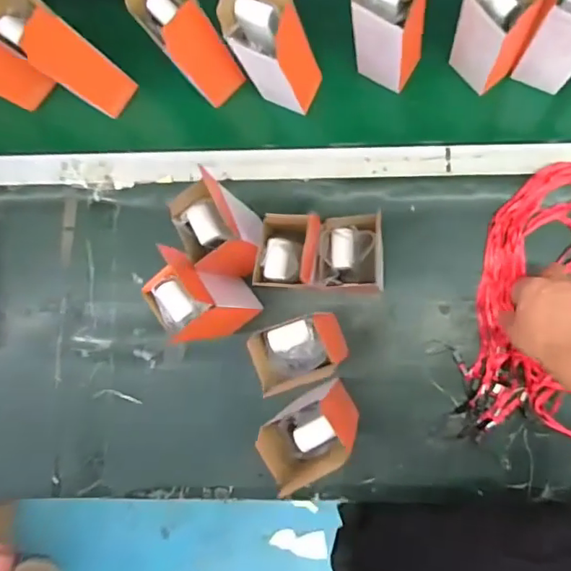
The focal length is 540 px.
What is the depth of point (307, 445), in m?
0.56
